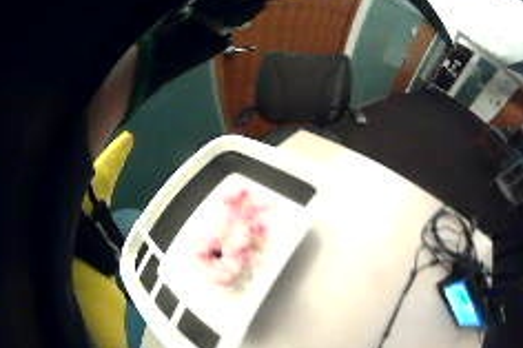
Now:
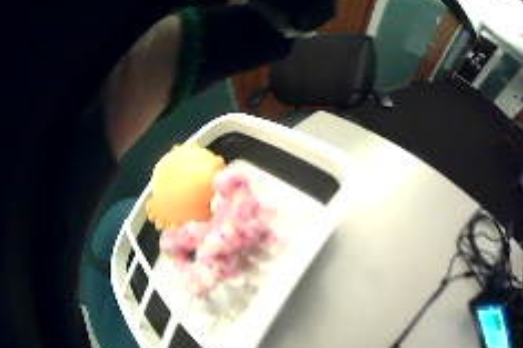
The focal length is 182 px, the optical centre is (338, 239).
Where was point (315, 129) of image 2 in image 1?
[296, 146]
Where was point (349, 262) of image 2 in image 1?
[332, 252]
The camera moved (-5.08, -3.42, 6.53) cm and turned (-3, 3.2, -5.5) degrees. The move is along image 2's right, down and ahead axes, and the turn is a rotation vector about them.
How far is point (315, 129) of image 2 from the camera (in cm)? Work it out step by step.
Same point in image 1: (296, 146)
Lens distortion: too large to triangulate
Depth by eye ≈ 37.6 cm
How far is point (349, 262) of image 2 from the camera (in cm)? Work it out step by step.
Same point in image 1: (332, 252)
Lens distortion: small
With the camera's turn undone = (332, 252) rotated by (3, -3.2, 5.5) degrees = (321, 241)
Parallax in x = 321 - 349 = -28 px
Pixels from centre = 321 - 338 = -17 px
Depth = (focal length · move right - pixels from centre · move ahead) / parallax = (182 · (-5.08) - (-17) · 6.53) / (-28) = (-924.56 - (-111.01)) / (-28) = -813.55 / (-28) = 29.1 cm
